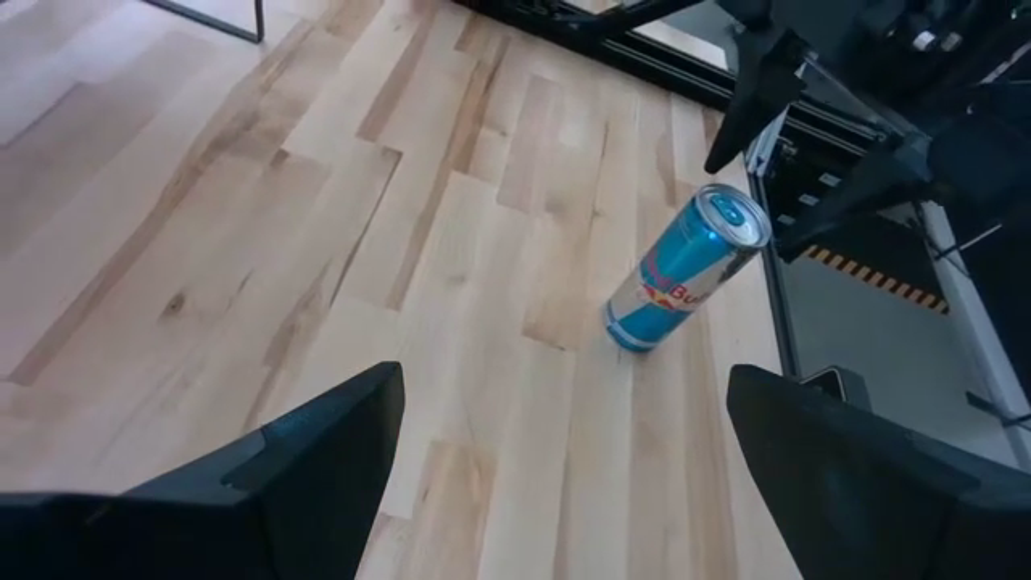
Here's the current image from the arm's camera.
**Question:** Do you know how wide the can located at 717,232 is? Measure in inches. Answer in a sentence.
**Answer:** The can located at 717,232 is approximately 2.0 inches in width.

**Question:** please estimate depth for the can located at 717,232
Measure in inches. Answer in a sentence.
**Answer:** The z-distance from the camera to the can located at 717,232 is 12.2 inches.

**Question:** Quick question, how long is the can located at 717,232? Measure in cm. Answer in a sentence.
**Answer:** The length of the can located at 717,232 is about 14.0 centimetres.

